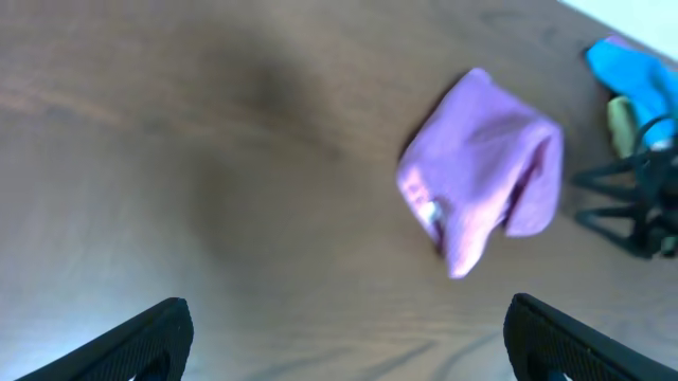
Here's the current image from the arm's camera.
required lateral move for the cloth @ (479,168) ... Right.
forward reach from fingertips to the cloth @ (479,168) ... 24.6cm.
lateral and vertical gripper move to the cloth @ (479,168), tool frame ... Right: 13.7cm / down: 5.8cm.
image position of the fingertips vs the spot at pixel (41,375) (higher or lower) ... Higher.
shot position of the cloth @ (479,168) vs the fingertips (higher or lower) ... Higher.
